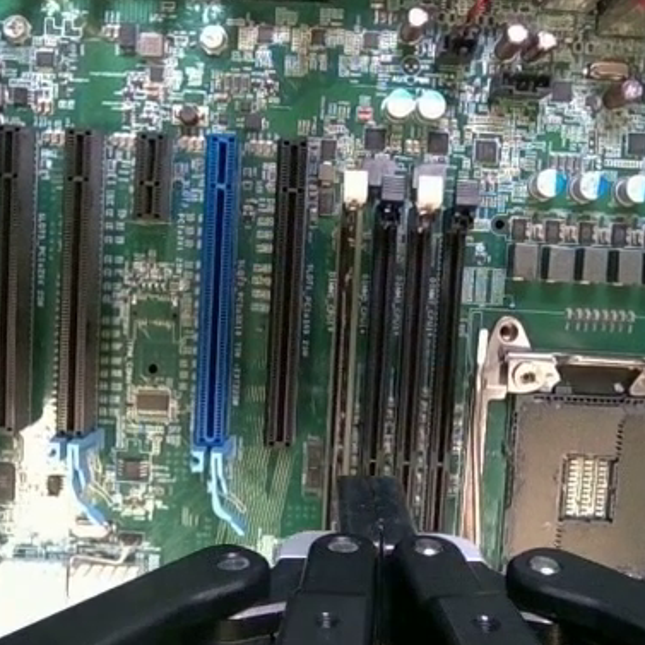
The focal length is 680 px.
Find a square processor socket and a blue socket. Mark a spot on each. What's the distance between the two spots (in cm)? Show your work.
Square processor socket: at (591, 471), depth ≈ 20.5 cm
Blue socket: at (218, 289), depth ≈ 19.4 cm
Difference across the image ≈ 12.5 cm
Depth difference = 20.5 − 19.4 = 1.1 cm
Total distance = √(difference across the image² + depth difference²) = √(12.5² + 1.1²) = 12.5 cm
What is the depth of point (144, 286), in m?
0.201
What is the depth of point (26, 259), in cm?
19.6
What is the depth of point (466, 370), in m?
0.203
